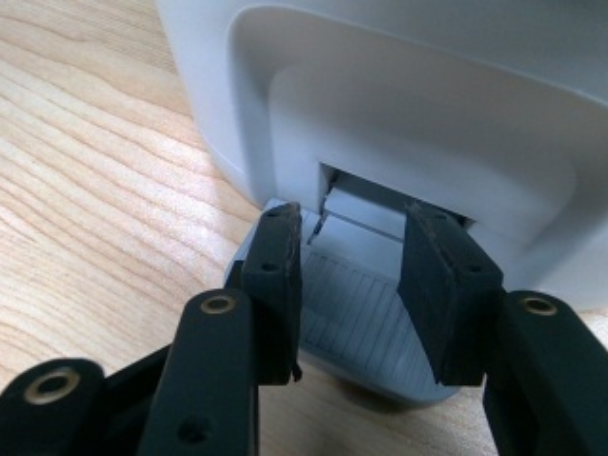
the spot at x=479, y=84 depth from viewpoint = 0.060 meters
the pedal located at x=358, y=314 depth from viewpoint = 0.096 meters
the spot at x=255, y=192 depth from viewpoint = 0.123 meters
the spot at x=303, y=227 depth from viewpoint = 0.110 meters
the spot at x=185, y=217 depth from viewpoint = 0.135 meters
